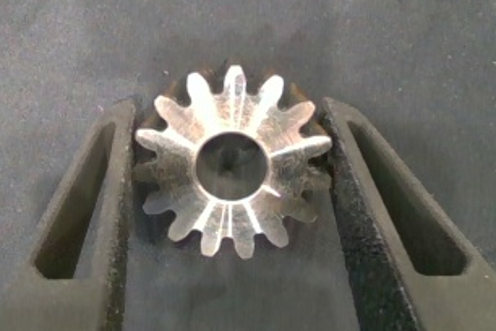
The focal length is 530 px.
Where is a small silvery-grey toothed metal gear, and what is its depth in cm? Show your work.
Location: (232, 174)
Endpoints: (233, 67), (233, 239)
Apparent size = 239 − 67 = 172 px
Physical size ≈ 3.8 cm
Distance from the camera = focal length × physical size / apparent size = 530 × 3.8 / 172 = 11.7 cm
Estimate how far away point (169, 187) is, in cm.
11.8
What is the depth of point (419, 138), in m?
0.129
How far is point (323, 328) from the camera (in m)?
0.145
